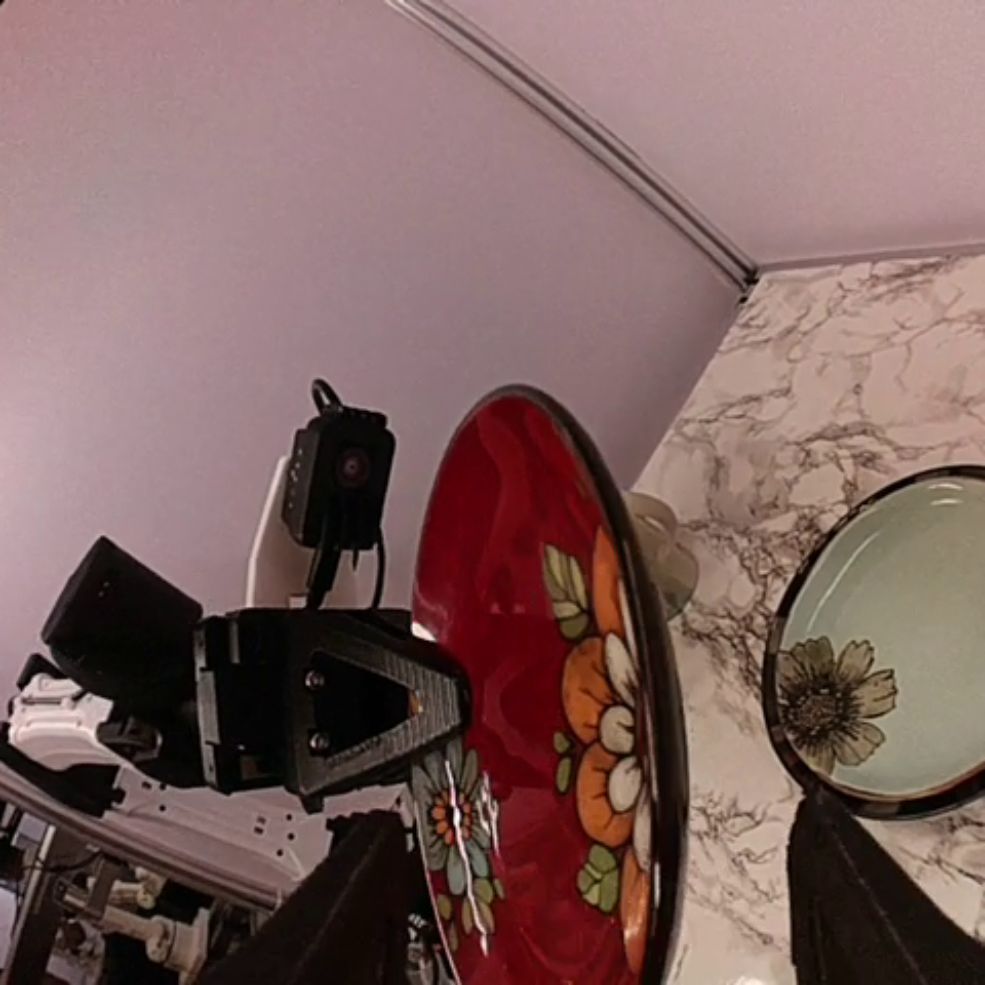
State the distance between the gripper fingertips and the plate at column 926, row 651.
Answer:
342 mm.
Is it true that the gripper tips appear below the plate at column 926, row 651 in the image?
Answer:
Yes.
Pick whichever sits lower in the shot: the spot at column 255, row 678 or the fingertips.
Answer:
The fingertips.
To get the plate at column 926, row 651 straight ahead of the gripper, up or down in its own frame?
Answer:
Down.
